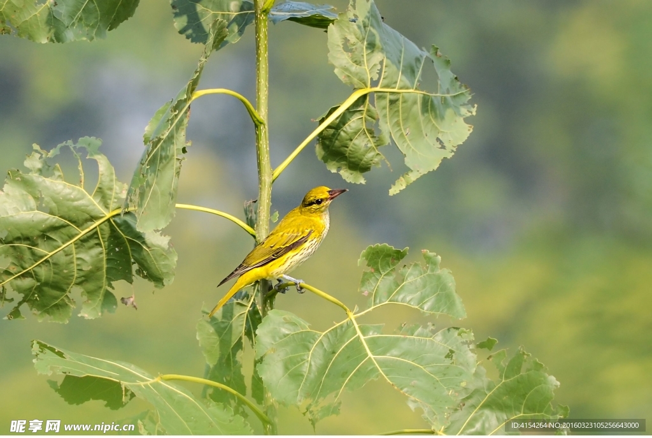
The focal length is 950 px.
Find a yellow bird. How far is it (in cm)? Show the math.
Position in the image: (286, 243)
Opposite edges: (209, 317), (345, 189)
Size in pixels = √((345 − 209)² + (317 − 189)²) = 187 px
Actual size ≈ 24.2 cm
Distance = focal length × actual size / size in pixels = 950 × 24.2 / 187 = 122.9 cm
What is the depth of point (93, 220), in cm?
104.8
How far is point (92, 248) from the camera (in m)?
1.06
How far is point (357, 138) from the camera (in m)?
1.07
